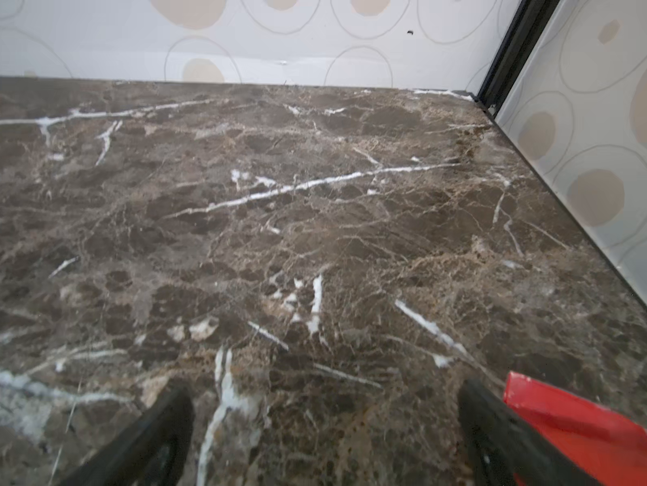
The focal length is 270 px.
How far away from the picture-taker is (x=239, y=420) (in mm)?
139

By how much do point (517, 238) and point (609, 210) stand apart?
14.6cm

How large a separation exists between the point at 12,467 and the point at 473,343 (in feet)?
0.793

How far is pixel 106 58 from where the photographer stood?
35.9 cm

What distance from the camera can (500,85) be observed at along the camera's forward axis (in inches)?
15.57

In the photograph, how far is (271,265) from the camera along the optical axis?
19.4cm

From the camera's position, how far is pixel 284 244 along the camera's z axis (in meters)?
0.207

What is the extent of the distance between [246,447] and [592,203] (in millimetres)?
389

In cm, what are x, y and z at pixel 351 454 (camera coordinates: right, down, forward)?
(1.4, 9.7, 13.4)

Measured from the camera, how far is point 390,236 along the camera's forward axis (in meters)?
0.217

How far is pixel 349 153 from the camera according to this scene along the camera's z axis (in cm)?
27.8

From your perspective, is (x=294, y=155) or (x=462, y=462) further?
(x=294, y=155)

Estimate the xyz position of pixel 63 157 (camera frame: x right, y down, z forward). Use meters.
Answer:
(-0.237, -0.072, 0.248)

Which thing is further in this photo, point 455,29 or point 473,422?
point 455,29

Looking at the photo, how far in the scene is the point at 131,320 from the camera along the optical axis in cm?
16.5

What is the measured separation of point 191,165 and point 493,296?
0.270 m

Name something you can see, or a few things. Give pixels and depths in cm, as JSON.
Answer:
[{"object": "red snack packet", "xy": [567, 420], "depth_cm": 11.5}]

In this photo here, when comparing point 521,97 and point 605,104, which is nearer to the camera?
point 605,104
